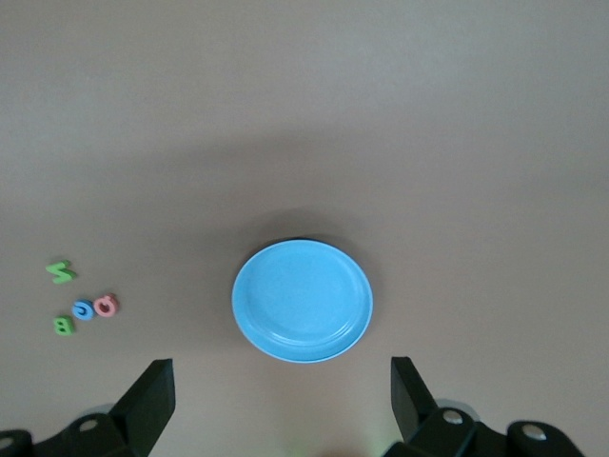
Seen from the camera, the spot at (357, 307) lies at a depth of 53.0cm.
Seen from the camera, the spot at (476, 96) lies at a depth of 43.9cm.
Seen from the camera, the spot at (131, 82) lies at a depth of 45.6cm.
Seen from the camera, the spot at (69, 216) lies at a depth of 52.0cm.
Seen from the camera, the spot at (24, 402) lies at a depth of 64.4cm.
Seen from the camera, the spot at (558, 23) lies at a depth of 40.9cm.
